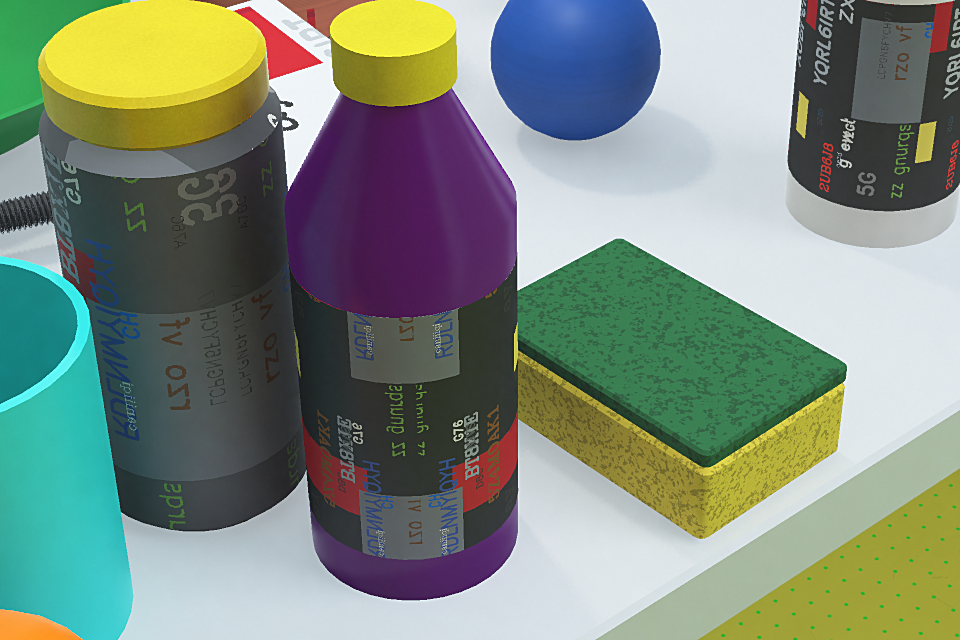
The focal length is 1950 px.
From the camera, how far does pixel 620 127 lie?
29.04 inches

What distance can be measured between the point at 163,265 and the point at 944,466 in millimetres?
259

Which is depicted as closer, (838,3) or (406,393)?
(406,393)

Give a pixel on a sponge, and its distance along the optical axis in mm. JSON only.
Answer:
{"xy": [672, 386], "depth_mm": 552}

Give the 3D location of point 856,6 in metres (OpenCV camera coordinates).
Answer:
(0.120, -0.100, 0.621)

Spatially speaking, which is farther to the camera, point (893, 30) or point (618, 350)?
point (893, 30)

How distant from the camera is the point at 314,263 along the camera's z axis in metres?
0.48

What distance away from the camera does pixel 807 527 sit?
1.864 ft

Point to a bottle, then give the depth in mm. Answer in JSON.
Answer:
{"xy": [405, 316], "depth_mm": 475}

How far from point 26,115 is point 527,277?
0.18 meters

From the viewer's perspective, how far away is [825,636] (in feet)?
4.71

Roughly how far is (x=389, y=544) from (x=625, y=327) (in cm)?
10.5

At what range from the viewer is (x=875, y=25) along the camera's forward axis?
0.62m

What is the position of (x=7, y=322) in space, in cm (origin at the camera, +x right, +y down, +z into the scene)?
(-12.4, 0.1, 51.4)

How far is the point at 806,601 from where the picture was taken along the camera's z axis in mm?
1466

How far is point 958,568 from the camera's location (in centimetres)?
149.3

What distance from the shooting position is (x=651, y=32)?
2.308 ft

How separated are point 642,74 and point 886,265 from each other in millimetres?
113
